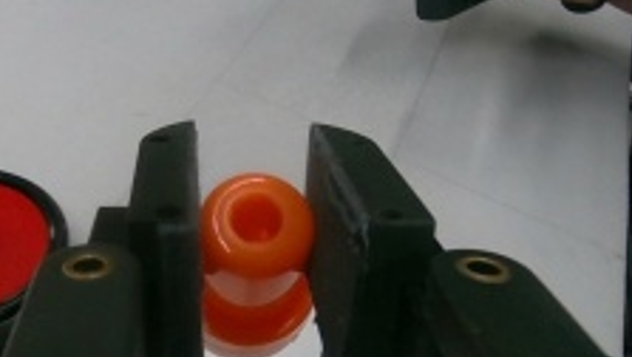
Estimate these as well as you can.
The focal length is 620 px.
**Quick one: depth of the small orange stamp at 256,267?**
approximately 99 millimeters

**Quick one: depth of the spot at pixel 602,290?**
approximately 274 millimeters

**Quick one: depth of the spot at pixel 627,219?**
approximately 314 millimeters

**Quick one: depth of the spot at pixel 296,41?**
approximately 340 millimeters

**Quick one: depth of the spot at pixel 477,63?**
approximately 368 millimeters

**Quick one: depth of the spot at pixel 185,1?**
approximately 339 millimeters

